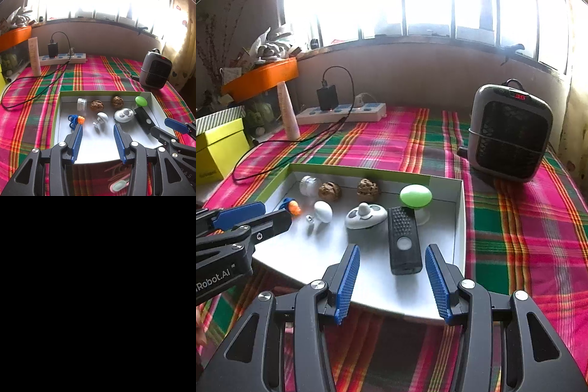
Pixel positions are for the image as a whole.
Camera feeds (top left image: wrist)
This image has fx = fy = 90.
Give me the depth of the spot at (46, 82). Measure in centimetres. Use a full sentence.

The distance between the lens and the spot at (46, 82) is 26 cm.

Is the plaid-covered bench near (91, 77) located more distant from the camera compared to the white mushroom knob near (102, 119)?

yes

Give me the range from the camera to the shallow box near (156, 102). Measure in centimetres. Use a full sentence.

From the viewpoint of this photo, the shallow box near (156, 102) is 21 cm away.

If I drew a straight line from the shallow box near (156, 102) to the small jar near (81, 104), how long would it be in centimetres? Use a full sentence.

A string stretched from the shallow box near (156, 102) to the small jar near (81, 104) would measure 19 cm.

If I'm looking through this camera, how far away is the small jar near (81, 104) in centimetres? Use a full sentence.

Looking through the camera, the small jar near (81, 104) is about 19 cm away.

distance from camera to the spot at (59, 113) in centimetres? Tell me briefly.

The spot at (59, 113) is at a depth of 18 cm.

